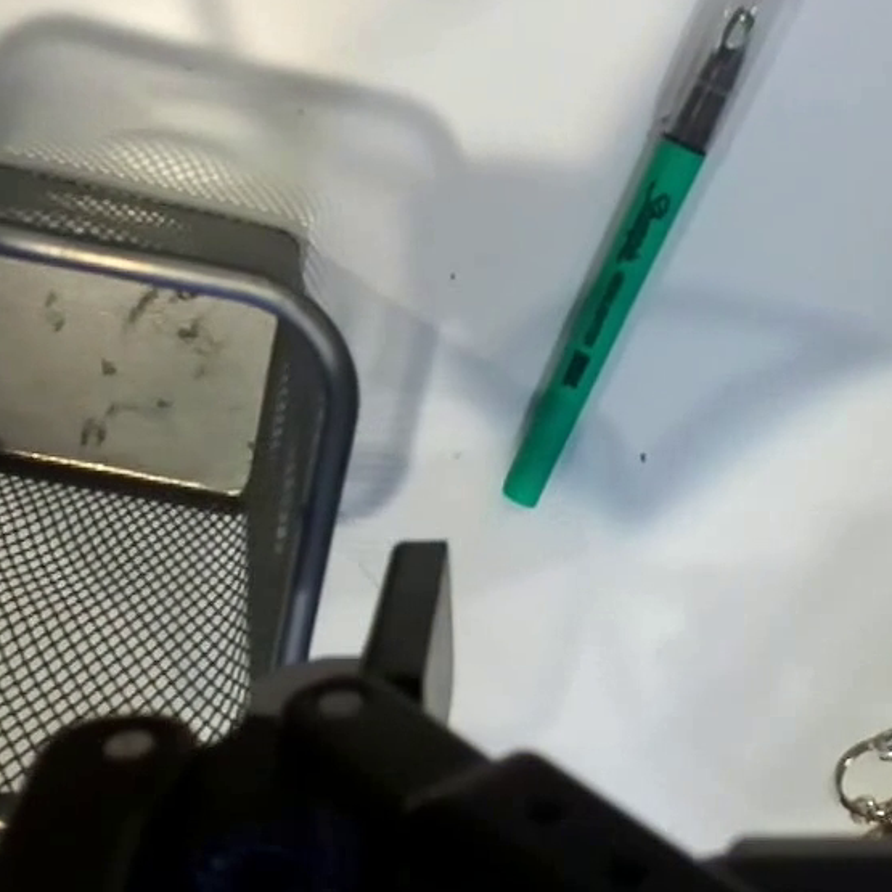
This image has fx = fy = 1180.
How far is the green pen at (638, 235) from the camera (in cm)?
26.9
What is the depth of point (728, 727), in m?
0.325
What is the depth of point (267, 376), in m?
0.270
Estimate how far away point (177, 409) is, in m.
0.272
